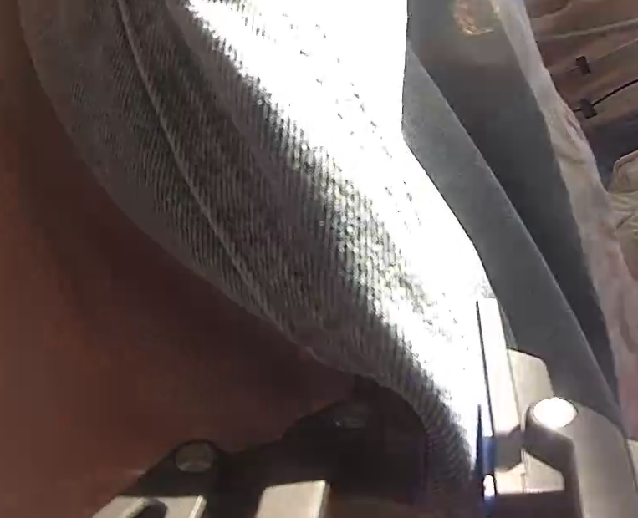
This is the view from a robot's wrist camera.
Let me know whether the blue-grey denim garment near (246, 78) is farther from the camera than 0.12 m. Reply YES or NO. NO.
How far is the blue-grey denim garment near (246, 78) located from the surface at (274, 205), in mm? 19 mm.
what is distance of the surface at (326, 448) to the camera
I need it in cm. 7.8 cm.
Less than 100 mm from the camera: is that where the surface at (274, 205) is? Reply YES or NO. YES.
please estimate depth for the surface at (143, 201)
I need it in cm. 8.8 cm.
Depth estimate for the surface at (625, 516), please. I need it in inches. 2.0 in.
